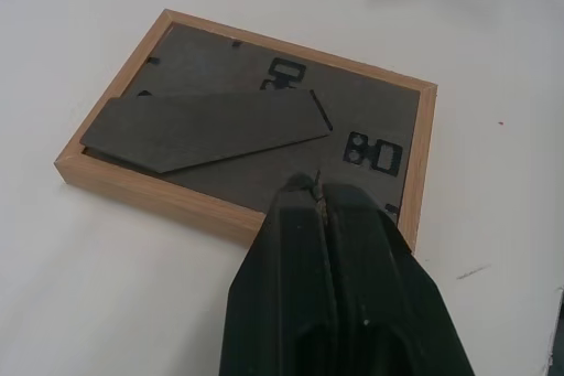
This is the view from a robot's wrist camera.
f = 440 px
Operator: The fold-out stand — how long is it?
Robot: Roughly 99 mm.
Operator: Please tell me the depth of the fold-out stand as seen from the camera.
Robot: Close to 175 mm.
